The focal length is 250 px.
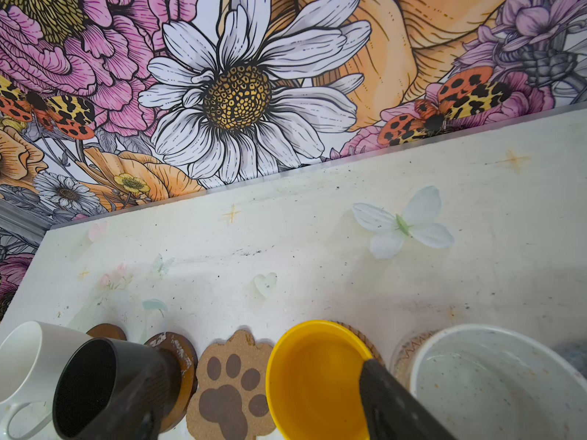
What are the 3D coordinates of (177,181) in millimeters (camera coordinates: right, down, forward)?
(-231, -70, 462)

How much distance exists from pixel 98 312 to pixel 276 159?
1.293 ft

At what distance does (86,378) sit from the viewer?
0.773 ft

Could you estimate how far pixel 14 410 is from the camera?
22.2cm

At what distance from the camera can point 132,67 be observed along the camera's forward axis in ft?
0.959

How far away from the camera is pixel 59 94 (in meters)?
0.311

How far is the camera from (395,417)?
0.070m

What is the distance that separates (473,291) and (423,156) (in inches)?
6.98

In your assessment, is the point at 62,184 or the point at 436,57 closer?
the point at 436,57

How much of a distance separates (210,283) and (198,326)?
0.058m

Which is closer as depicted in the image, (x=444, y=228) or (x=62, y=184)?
(x=444, y=228)

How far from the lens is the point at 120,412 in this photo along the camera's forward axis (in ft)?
0.193

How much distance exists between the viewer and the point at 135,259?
416 millimetres

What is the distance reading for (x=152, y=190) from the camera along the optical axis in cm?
48.2

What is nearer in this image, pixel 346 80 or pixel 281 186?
pixel 346 80

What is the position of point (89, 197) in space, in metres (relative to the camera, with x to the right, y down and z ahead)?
(-0.453, -0.048, 0.496)

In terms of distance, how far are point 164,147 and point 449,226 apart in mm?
423

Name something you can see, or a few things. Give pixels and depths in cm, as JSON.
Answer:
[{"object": "speckled cup", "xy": [509, 380], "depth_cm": 21.2}, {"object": "whitish coaster", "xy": [405, 351], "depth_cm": 25.7}]
